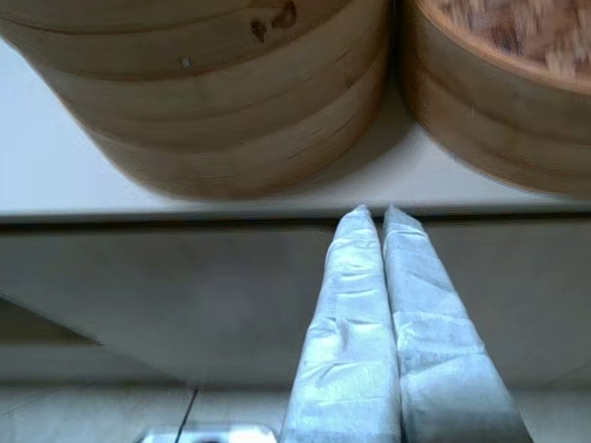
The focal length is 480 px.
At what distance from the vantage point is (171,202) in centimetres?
38.6

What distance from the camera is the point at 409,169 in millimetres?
369

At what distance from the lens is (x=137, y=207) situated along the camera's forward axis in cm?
39.0

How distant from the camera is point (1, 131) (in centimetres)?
44.3

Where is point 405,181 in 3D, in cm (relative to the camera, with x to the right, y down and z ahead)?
(8.5, -3.0, 36.5)

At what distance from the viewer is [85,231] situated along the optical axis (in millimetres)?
418

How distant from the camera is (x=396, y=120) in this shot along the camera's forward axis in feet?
1.273

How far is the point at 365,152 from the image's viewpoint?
38.1 centimetres

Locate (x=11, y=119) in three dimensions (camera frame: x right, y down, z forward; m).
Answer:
(-0.249, -0.090, 0.447)

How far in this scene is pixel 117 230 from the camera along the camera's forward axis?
1.359 feet

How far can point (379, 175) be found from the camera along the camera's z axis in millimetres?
370

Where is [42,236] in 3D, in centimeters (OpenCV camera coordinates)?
(-21.2, 1.3, 42.3)
